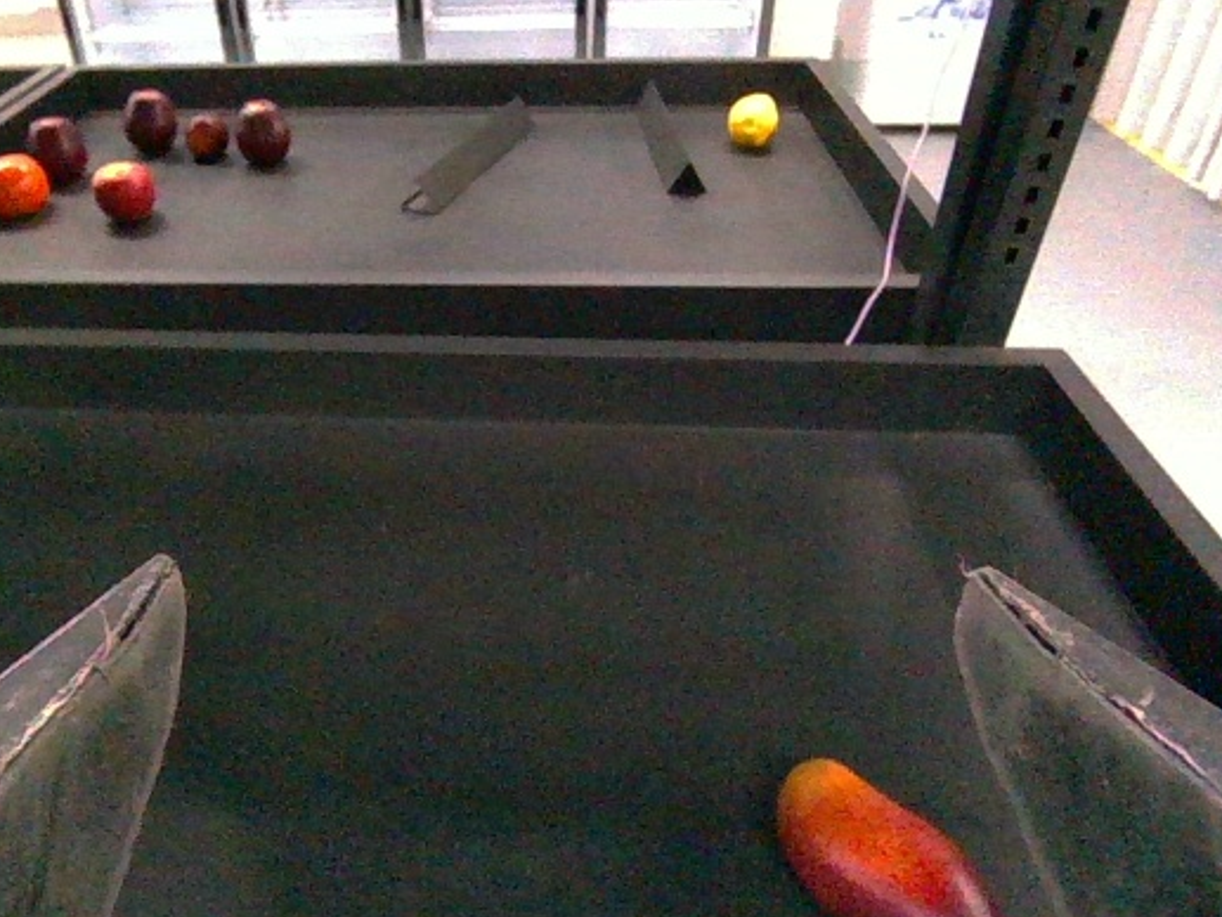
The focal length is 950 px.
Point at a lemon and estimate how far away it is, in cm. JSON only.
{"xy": [755, 119], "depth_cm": 129.9}
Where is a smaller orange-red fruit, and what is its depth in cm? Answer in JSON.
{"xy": [882, 847], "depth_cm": 44.9}
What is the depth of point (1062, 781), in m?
0.08
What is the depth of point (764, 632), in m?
0.62
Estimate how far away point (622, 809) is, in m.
0.51
